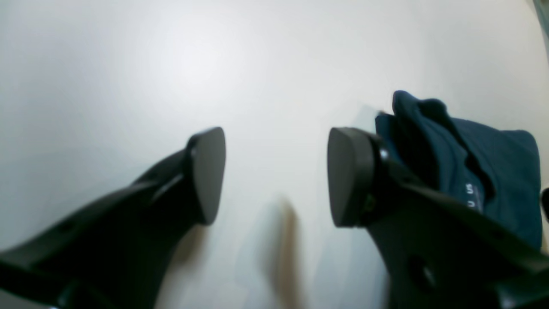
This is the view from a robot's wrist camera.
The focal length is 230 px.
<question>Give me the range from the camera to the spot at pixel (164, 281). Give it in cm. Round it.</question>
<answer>Approx. 13 cm.</answer>
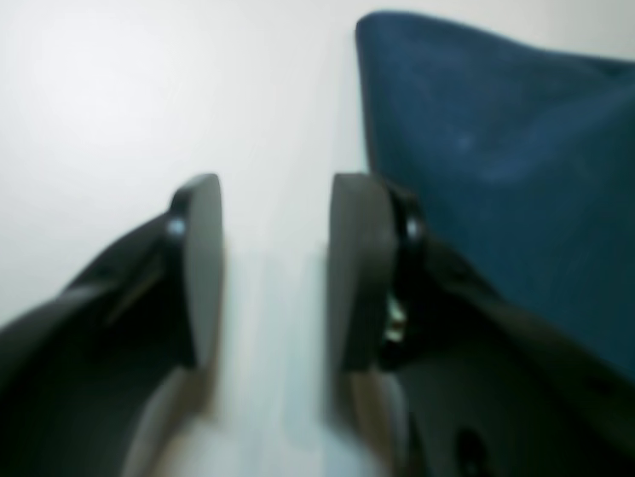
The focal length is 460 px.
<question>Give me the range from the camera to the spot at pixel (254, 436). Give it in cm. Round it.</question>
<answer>Approx. 12 cm.</answer>
